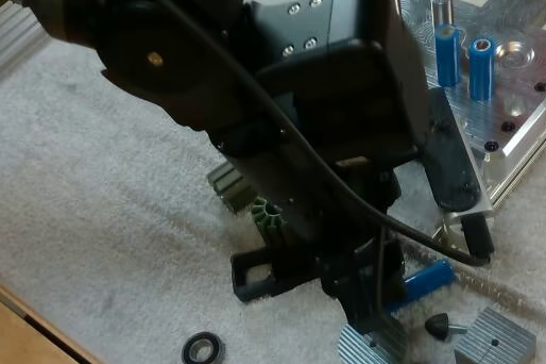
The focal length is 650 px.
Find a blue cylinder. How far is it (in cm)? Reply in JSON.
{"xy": [482, 48], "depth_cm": 48.1}
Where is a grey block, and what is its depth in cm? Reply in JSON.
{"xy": [496, 347], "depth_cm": 43.4}
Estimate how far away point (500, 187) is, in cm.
50.7
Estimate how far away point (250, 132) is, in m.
0.303
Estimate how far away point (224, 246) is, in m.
0.546
